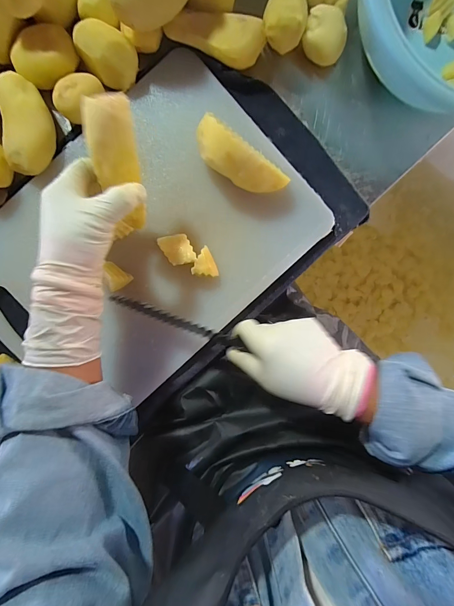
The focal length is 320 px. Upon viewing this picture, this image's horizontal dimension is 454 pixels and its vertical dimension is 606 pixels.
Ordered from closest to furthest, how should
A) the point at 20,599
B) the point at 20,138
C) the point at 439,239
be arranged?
1. the point at 20,599
2. the point at 20,138
3. the point at 439,239

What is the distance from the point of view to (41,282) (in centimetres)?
25.6

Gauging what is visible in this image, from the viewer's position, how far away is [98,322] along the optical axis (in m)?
0.286

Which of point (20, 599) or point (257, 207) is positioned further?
point (257, 207)

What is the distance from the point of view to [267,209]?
1.225ft

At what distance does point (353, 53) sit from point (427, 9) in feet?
0.289

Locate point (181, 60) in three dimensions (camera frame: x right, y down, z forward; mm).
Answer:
(-52, -277, 364)

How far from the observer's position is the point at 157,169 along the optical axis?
1.217 feet

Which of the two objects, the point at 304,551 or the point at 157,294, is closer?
the point at 304,551

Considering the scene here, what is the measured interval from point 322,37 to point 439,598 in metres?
0.481

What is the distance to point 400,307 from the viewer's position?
892mm

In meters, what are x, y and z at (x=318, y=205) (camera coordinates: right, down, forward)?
(0.109, -0.115, 0.375)

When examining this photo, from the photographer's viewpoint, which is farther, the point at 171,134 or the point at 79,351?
the point at 171,134

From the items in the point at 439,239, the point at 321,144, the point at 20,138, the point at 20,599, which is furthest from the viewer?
the point at 439,239

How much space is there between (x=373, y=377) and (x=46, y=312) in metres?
0.281

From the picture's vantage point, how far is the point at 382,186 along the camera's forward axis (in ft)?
1.280

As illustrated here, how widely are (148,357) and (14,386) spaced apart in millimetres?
158

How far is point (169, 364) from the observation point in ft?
1.253

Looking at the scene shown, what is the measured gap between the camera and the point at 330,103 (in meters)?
0.386

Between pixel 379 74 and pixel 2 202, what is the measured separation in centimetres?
46.3

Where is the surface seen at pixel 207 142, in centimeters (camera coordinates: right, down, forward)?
(-2.0, -16.4, 32.3)

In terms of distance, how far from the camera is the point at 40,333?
0.817 feet

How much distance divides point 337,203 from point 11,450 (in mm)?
407
